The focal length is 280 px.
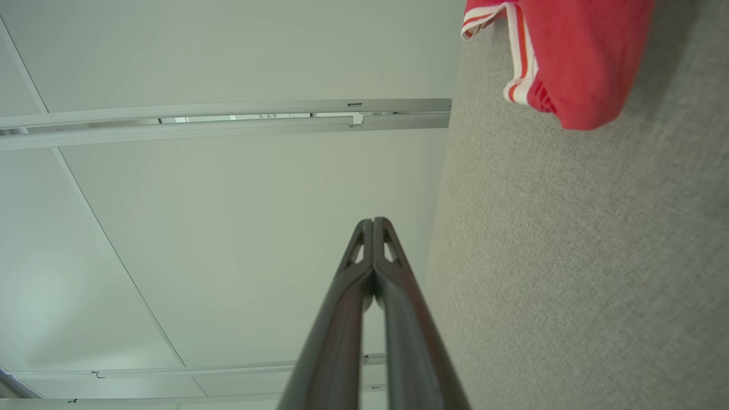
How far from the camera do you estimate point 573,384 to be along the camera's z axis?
0.529ft

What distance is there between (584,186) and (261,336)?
109.0 centimetres

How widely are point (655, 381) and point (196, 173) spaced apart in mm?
786

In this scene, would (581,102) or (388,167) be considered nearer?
(581,102)

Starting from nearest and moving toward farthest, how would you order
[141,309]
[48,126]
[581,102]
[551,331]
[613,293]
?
[581,102] < [613,293] < [551,331] < [48,126] < [141,309]

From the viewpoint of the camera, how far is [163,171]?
2.195 feet

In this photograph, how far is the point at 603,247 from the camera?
0.137m

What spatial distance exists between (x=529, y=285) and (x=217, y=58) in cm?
65.1

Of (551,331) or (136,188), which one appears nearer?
(551,331)

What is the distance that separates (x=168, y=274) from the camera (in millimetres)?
833

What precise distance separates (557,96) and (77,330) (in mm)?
1471

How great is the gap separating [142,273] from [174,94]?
566mm

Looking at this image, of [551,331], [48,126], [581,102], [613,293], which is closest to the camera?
[581,102]

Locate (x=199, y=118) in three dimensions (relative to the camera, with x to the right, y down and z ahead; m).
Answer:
(-0.360, -0.190, 0.614)

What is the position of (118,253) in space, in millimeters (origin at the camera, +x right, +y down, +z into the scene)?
(-699, 140, 784)

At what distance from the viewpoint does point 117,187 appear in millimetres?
684

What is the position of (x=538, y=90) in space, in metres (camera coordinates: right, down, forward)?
(0.086, -0.056, 0.136)

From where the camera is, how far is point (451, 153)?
0.337m

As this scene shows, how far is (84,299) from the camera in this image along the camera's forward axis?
87.7 centimetres

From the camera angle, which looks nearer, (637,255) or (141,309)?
(637,255)

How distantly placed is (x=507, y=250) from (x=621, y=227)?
97 mm

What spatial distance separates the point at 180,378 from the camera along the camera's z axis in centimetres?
112.2

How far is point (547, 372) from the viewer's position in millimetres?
183
